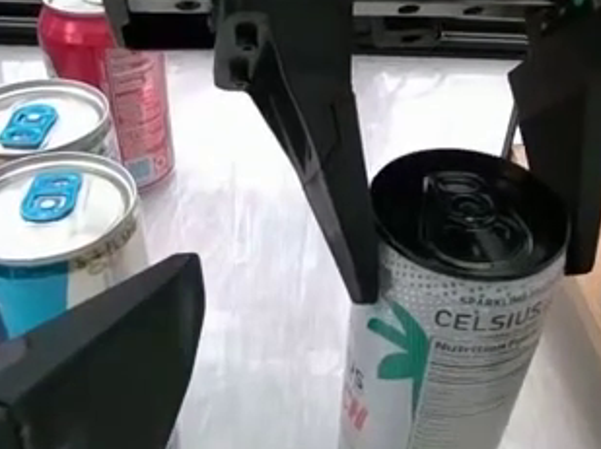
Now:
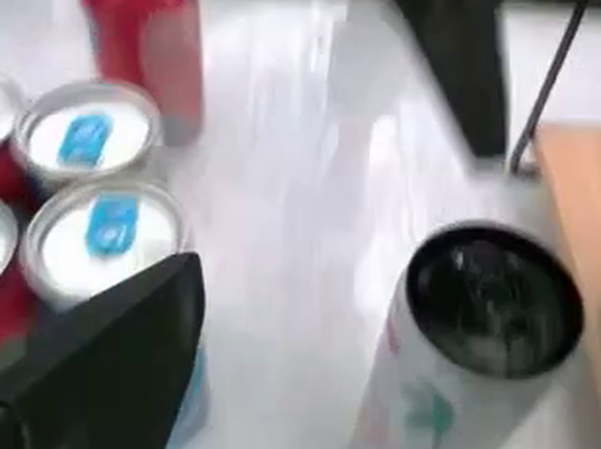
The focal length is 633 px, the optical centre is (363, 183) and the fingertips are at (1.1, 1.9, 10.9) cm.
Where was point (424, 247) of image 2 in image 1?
[389, 174]
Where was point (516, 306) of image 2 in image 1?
[494, 215]
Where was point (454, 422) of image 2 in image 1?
[431, 351]
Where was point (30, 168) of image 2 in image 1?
out of view
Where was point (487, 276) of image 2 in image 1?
[460, 192]
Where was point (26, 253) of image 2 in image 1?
out of view
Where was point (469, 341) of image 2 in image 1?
[446, 256]
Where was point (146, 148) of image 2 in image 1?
[97, 134]
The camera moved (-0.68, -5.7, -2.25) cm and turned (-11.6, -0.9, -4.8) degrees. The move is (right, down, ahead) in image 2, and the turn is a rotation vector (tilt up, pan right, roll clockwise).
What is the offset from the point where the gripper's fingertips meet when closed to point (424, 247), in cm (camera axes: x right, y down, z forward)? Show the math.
In image 1: (389, 174)
Lens distortion: small
Without the rotation = (389, 174) rotated by (11.6, 0.9, 4.8) degrees = (406, 46)
Parallax in y = 46 - 247 = -201 px
Pixels from centre = 46 - 183 = -137 px
Depth = (focal length * move down - pixels from centre * move ahead) / parallax = (633 * (-5.7) - (-137) * (-2.25)) / (-201) = (-3608.1 - 308.25) / (-201) = -3916.35 / (-201) = 19.5 cm
Right of the camera = (x - centre x) * depth / focal length = (424 - 363) * 19.5 / 633 = 1.9 cm
Down from the camera = (y - centre y) * depth / focal length = (247 - 183) * 19.5 / 633 = 2.0 cm
Offset = (right, down, depth) - fingertips = (1.9, 2.0, 19.5) - (1.1, 1.9, 10.9) = (0.8, 0.1, 8.6) cm
Would closing now pinch that exact spot? no
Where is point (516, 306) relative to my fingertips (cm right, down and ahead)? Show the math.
In image 1: (494, 215)
Lens distortion: small
Without the rotation = (494, 215) rotated by (11.6, 0.9, 4.8) degrees = (508, 98)
Parallax in y = 98 - 306 = -208 px
Pixels from centre = 98 - 183 = -85 px
Depth = (focal length * move down - pixels from centre * move ahead) / parallax = (633 * (-5.7) - (-85) * (-2.25)) / (-208) = (-3608.1 - 191.25) / (-208) = -3799.35 / (-208) = 18.3 cm
Right of the camera = (x - centre x) * depth / focal length = (516 - 363) * 18.3 / 633 = 4.4 cm
Down from the camera = (y - centre y) * depth / focal length = (306 - 183) * 18.3 / 633 = 3.6 cm
Offset = (right, down, depth) - fingertips = (4.4, 3.6, 18.3) - (1.1, 1.9, 10.9) = (3.3, 1.7, 7.4) cm
Would closing now pinch that exact spot? no
